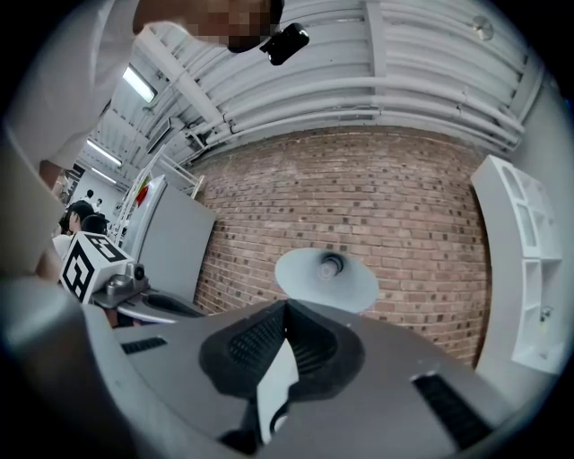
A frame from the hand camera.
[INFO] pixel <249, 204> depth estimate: 112.3 centimetres
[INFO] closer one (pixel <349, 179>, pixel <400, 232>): pixel <400, 232>
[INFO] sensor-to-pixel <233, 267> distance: 96.5 centimetres
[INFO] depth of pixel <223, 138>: 142.7 centimetres
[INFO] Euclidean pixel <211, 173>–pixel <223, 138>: 48.6 centimetres
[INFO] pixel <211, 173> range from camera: 160.9 centimetres
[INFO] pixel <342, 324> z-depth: 6.3 centimetres
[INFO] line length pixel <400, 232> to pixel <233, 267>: 114.1 centimetres
